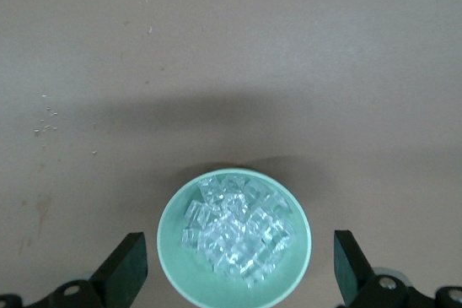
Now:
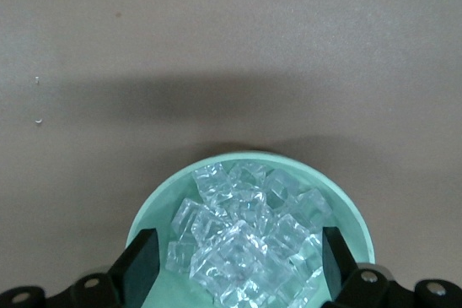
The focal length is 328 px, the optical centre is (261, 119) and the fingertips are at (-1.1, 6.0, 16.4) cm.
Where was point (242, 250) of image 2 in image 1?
[230, 231]
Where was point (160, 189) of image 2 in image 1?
[176, 195]
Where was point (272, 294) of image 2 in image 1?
[250, 260]
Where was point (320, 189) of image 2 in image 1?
[278, 191]
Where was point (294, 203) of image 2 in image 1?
[263, 201]
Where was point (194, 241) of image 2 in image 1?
[199, 227]
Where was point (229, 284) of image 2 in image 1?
[223, 254]
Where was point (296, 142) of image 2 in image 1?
[267, 162]
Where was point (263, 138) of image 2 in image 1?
[245, 159]
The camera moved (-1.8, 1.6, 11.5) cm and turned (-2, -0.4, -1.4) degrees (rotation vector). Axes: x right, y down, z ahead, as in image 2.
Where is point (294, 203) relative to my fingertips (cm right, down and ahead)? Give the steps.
Match in image 1: (263, 201)
Lens distortion: small
Without the rotation = (263, 201) rotated by (2, 0.4, 1.4) degrees = (263, 189)
Shift in x = 263 − 294 = -31 px
Pixels from centre = 263 − 261 = 2 px
Depth = (focal length × move right − pixels from centre × move ahead) / shift = (328 × (-1.8) − 2 × 11.5) / (-31) = (-590.4 − 23) / (-31) = -613.4 / (-31) = 19.8 cm
Right of the camera = (x − centre x) × depth / focal length = (294 − 261) × 19.8 / 328 = 2.0 cm
Down from the camera = (y − centre y) × depth / focal length = (203 − 119) × 19.8 / 328 = 5.1 cm
From the fingertips = (right, down, depth) − fingertips = (2.0, 5.1, 19.8) − (-1.1, 6.0, 16.4) = (3.1, -0.9, 3.4) cm
Would the fingertips close on that exact spot? no
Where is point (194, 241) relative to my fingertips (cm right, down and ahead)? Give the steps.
Match in image 1: (199, 227)
Lens distortion: small
Without the rotation = (199, 227) rotated by (2, 0.4, 1.4) degrees = (200, 213)
Shift in y = 213 − 241 = -28 px
Pixels from centre = 213 − 119 = 94 px
Depth = (focal length × move down − pixels from centre × move ahead) / shift = (328 × 1.6 − 94 × 11.5) / (-28) = (524.8 − 1081) / (-28) = -556.2 / (-28) = 19.9 cm
Right of the camera = (x − centre x) × depth / focal length = (194 − 261) × 19.9 / 328 = -4.1 cm
Down from the camera = (y − centre y) × depth / focal length = (241 − 119) × 19.9 / 328 = 7.4 cm
From the fingertips = (right, down, depth) − fingertips = (-4.1, 7.4, 19.9) − (-1.1, 6.0, 16.4) = (-3.0, 1.4, 3.5) cm
Would the fingertips close on that exact spot? no
